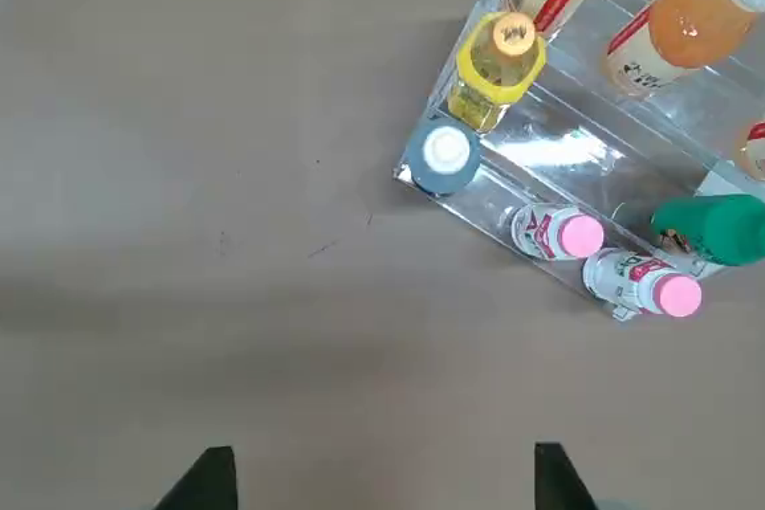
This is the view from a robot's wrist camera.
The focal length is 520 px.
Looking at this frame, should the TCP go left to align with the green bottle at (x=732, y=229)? no
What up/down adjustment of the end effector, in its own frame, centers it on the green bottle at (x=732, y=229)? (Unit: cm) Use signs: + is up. 5.5
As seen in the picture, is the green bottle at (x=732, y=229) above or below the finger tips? above
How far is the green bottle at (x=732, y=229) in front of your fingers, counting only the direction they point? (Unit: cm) 28.9
